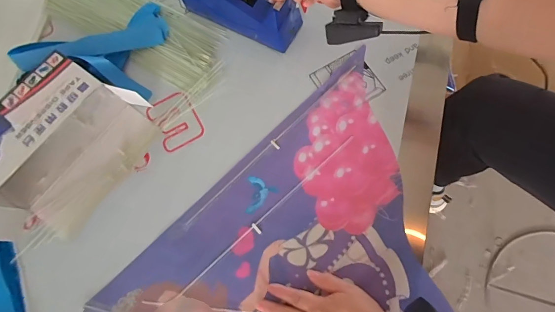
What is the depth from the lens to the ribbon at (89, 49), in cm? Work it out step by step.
Opposite edges: (11, 59), (149, 90)
Physical size across the view: about 23.9 cm
Size in the image = sqrt((149 - 11)^2 + (90 - 59)^2) = 141 px
Focal length: about 340 px
Depth = focal length * physical size / size in the image = 340 * 23.9 / 141 = 57.6 cm
